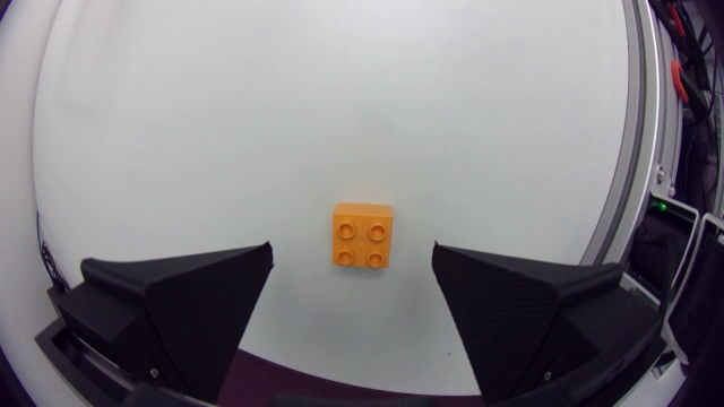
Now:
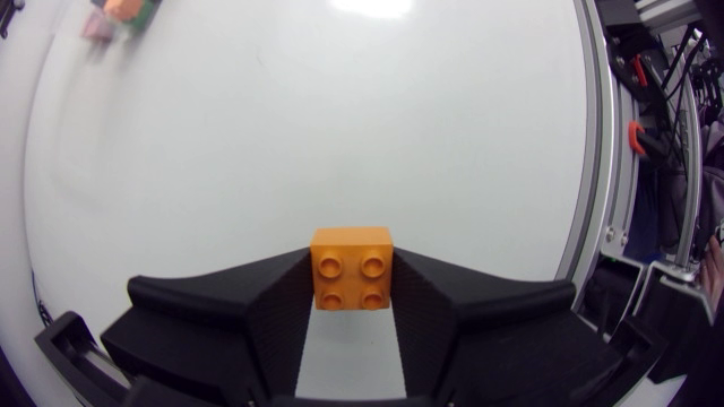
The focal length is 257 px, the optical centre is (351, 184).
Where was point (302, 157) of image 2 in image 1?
[306, 20]
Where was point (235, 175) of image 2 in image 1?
[231, 46]
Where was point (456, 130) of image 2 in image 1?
[487, 9]
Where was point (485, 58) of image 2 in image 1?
out of view
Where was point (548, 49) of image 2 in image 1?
out of view
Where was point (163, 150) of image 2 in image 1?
[162, 37]
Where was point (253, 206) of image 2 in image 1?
[246, 76]
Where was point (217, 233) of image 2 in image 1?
[203, 112]
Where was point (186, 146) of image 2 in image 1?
[185, 27]
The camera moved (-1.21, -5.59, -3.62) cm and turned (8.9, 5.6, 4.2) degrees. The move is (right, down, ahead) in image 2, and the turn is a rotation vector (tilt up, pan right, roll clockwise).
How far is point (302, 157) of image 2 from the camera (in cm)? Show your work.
Same point in image 1: (306, 20)
Lens distortion: too large to triangulate
Depth by eye ≈ 17.6 cm
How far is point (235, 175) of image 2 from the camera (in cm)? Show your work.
Same point in image 1: (231, 46)
Lens distortion: too large to triangulate
Depth by eye ≈ 17.6 cm
